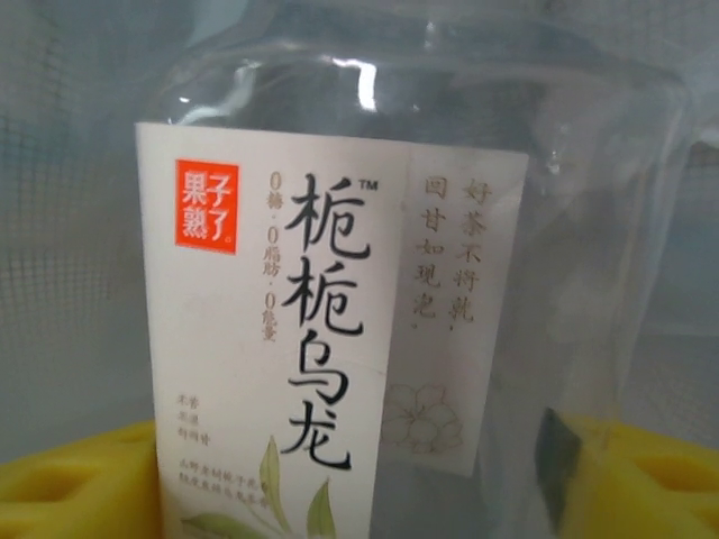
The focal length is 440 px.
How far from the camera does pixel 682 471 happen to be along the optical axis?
70 mm

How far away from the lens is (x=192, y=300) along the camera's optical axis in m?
0.05

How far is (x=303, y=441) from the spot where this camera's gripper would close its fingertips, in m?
0.04

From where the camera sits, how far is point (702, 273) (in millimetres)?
111

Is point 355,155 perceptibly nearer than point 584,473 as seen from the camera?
Yes

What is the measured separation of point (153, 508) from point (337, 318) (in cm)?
5.6

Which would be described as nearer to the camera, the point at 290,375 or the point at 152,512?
the point at 290,375

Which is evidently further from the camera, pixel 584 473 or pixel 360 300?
pixel 584 473

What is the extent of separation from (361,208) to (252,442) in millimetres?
33

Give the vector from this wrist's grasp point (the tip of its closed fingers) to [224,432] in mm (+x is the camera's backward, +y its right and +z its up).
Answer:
(36, -19, 13)

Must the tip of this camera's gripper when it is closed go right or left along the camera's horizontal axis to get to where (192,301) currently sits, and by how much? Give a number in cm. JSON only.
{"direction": "left", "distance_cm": 2.2}

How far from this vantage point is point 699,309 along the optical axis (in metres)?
0.11

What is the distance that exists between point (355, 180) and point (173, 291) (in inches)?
1.03

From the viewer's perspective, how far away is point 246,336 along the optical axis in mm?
54

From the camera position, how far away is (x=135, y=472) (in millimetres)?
72

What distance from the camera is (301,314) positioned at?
5.2 centimetres

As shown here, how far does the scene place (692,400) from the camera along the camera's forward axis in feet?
0.38

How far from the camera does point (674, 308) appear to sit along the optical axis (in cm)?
11.5

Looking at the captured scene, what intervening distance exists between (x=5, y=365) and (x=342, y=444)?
5.39 inches

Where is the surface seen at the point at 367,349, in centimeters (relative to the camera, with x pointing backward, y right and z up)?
(-5.3, 0.1, -1.0)

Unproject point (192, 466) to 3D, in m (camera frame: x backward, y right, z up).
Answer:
(-0.060, -0.023, -0.027)

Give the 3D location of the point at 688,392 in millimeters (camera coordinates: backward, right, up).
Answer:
(-118, 88, -33)
